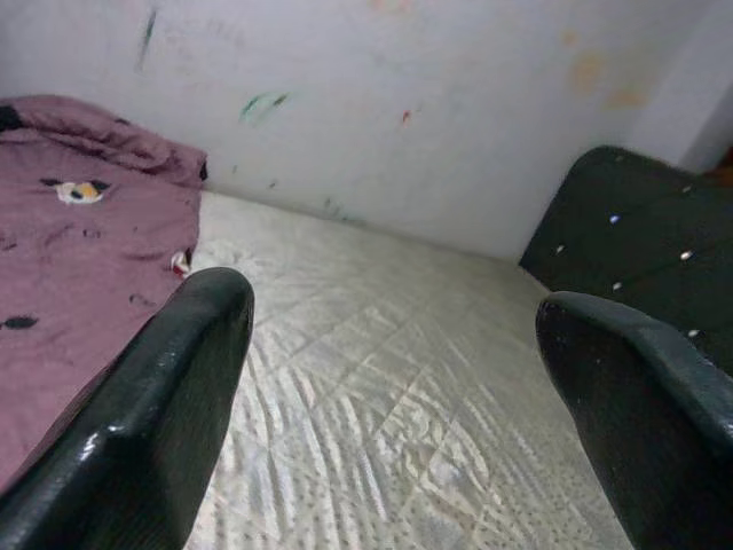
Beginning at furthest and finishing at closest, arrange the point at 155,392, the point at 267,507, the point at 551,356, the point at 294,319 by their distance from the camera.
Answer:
1. the point at 294,319
2. the point at 267,507
3. the point at 551,356
4. the point at 155,392

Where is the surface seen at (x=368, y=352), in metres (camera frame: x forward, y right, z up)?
(0.923, -0.002, -0.157)

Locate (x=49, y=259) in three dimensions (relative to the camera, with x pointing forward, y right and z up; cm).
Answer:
(77.9, -53.5, 2.3)

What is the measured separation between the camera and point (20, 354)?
0.589 m

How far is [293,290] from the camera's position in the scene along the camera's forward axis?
102.9 cm

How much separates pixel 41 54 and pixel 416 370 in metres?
1.134

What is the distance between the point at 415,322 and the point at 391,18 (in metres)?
0.870

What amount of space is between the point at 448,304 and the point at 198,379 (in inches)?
48.94

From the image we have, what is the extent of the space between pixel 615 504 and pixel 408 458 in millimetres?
676

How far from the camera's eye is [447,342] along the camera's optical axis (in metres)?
1.086

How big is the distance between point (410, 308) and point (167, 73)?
2.861 feet

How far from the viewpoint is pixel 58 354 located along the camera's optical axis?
610 millimetres

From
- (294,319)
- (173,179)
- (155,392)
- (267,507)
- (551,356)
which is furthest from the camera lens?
(173,179)

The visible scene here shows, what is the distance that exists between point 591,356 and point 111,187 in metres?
1.176

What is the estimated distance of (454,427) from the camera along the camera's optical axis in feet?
2.660

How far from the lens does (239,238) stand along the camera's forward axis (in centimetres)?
115.6

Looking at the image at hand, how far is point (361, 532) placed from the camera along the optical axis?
22.39 inches

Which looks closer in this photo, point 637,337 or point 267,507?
point 637,337

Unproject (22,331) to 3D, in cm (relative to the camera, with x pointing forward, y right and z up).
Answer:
(62.4, -46.5, -7.9)

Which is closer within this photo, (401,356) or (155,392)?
(155,392)

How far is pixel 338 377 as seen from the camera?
32.23 inches

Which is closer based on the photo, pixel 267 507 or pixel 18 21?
pixel 267 507

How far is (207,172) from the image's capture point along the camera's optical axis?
1.355 m
